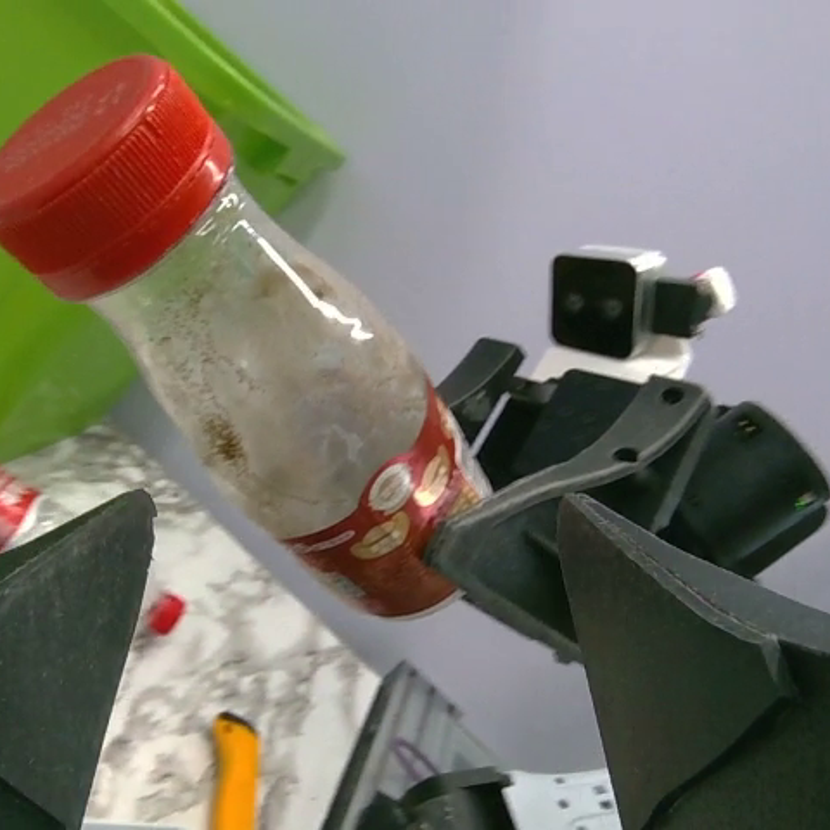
Please find the distance between the bottle seen at (306, 407) and the gripper's fingertips. Tell me briefly.
approx 28 mm
How distant is the label seen at (369, 557) from the gripper fingertips? Tell me briefly.
About 18 mm from the label seen at (369, 557).
